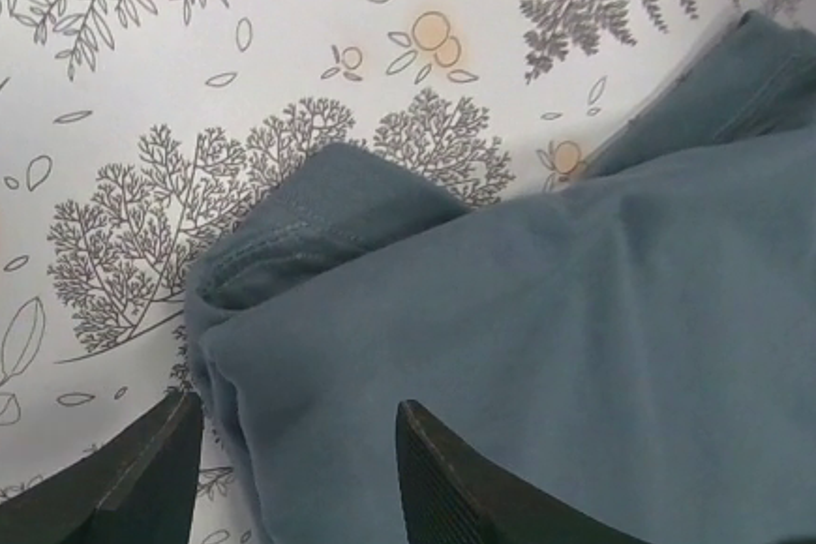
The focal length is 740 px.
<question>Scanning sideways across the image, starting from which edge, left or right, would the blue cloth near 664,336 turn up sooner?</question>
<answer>right</answer>
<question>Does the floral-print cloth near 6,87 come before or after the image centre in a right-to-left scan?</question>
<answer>after</answer>
